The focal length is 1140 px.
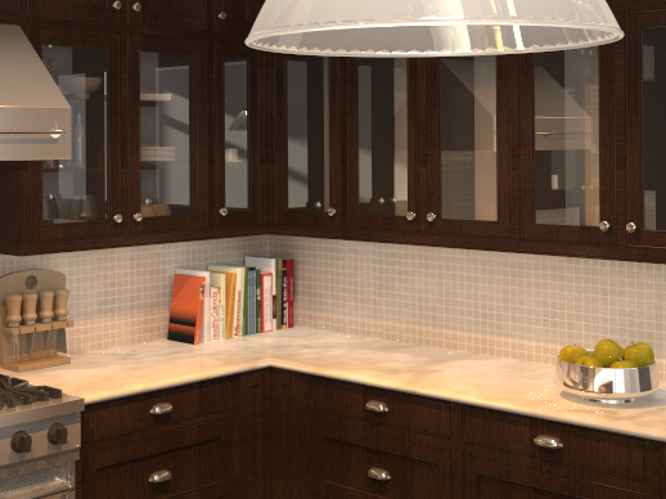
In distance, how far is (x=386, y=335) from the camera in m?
4.74

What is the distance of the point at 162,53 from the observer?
4.24 meters

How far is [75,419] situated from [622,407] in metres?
1.70

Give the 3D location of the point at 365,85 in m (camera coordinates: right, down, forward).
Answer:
(0.13, -0.63, 4.33)

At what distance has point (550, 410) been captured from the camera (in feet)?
11.6

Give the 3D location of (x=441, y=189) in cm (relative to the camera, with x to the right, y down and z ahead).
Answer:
(39, -22, 414)

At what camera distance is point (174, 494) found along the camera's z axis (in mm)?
4026

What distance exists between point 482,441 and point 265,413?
3.09 ft

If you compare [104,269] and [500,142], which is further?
[104,269]

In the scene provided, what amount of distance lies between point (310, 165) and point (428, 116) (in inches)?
24.2

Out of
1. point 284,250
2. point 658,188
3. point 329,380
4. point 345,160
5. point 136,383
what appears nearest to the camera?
point 658,188

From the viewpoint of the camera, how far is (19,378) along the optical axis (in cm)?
393

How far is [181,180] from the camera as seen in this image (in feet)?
14.3

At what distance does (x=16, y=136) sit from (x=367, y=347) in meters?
1.74

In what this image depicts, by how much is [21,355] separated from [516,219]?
1.84m

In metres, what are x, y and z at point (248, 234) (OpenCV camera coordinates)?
(-0.34, -0.06, 4.64)

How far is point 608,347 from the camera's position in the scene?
11.9 feet

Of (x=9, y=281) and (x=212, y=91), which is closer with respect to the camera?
(x=9, y=281)

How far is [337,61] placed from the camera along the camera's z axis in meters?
4.41

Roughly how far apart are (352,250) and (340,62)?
0.85 meters

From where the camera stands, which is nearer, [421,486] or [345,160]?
[421,486]

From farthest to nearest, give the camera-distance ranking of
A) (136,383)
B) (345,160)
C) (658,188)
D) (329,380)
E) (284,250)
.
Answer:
(284,250), (345,160), (329,380), (136,383), (658,188)

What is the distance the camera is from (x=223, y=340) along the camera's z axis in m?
4.71
